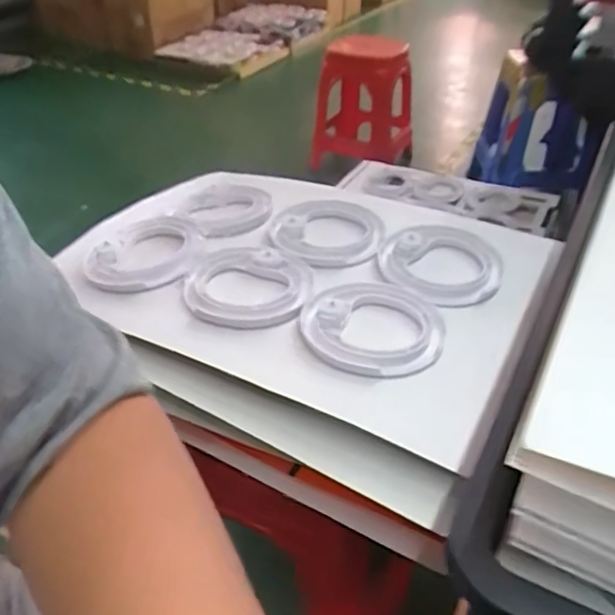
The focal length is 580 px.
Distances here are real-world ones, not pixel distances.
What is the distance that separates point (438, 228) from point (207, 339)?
0.308 meters

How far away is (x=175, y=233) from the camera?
67.3 cm

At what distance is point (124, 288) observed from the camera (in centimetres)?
62.0

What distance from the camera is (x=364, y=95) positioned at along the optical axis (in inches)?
85.51

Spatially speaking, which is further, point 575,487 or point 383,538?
point 383,538

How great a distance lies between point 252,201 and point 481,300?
321mm

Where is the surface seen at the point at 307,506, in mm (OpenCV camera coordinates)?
(0, 184, 538)

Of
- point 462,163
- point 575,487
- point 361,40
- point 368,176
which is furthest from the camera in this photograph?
point 462,163

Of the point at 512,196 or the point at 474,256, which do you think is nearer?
the point at 474,256

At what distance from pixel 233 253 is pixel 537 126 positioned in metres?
1.855

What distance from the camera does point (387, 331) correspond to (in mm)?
548

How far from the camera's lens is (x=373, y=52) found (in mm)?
1935

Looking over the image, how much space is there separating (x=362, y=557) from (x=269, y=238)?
0.358 m

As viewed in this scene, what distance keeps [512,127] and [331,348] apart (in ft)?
5.392

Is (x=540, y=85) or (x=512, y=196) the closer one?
(x=512, y=196)

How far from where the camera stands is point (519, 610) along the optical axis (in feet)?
0.679

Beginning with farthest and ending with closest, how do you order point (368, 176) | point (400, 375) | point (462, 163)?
point (462, 163) > point (368, 176) > point (400, 375)

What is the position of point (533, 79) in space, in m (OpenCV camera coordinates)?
(0.650, -0.655, 1.671)

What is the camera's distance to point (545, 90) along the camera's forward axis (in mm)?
1752

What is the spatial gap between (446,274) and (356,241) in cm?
11.3

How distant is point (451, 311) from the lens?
23.31 inches

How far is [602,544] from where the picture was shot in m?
0.206

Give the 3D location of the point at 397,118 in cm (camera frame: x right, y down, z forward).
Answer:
(33.9, -71.1, 218.6)
